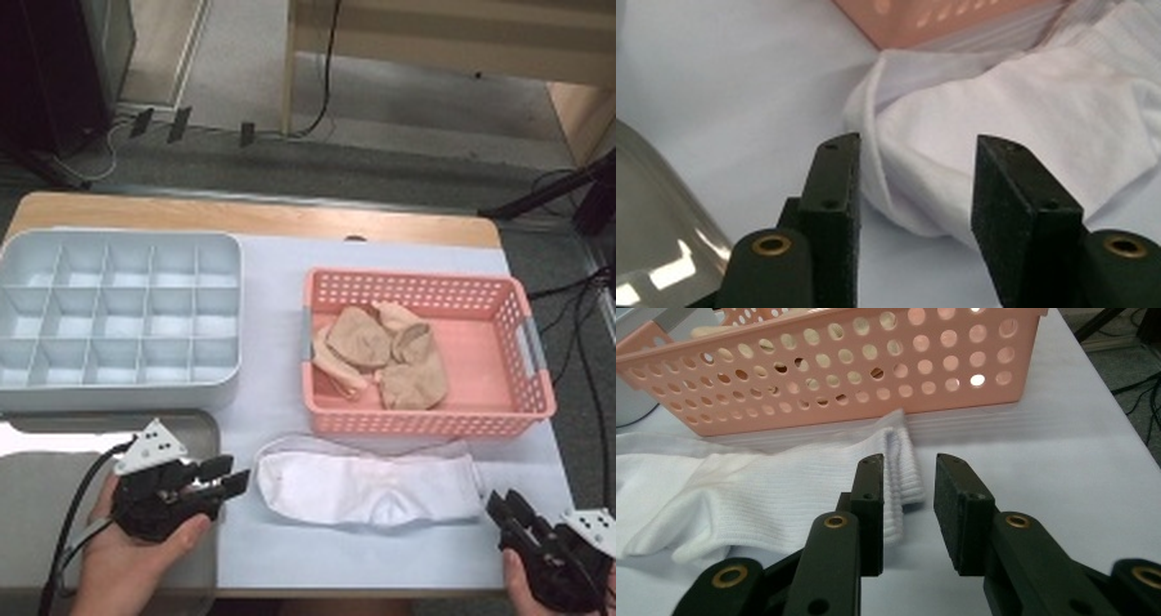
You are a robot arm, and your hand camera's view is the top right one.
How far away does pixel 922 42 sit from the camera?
9.06 inches

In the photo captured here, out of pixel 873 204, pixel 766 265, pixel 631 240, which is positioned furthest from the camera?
pixel 873 204

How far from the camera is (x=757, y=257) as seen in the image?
2.67 inches

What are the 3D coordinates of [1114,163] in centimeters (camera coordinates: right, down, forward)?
(10.2, 0.4, 21.2)

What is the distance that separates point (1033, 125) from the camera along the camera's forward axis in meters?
0.208

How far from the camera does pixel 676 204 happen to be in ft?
0.442

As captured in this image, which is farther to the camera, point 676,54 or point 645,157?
point 676,54

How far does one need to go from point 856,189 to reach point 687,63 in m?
0.109

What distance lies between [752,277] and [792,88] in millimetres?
127

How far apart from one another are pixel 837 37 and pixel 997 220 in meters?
0.144

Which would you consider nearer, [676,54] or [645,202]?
[645,202]

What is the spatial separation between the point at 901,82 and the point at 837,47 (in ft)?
0.123

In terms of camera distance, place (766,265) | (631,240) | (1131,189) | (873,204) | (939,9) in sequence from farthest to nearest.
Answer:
1. (1131,189)
2. (939,9)
3. (873,204)
4. (631,240)
5. (766,265)

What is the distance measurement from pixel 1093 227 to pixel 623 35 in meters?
0.205

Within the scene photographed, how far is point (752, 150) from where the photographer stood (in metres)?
0.158

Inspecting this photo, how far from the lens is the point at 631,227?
0.411 ft

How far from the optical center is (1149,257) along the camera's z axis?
0.069 meters

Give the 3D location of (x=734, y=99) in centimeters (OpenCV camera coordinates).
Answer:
(-5.6, -2.0, 16.8)

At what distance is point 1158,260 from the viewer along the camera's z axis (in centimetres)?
6.9

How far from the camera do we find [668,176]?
138 mm

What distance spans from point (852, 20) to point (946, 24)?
4.6 cm

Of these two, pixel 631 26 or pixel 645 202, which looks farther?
pixel 631 26

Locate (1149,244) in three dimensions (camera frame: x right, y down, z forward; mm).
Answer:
(40, 14, 73)
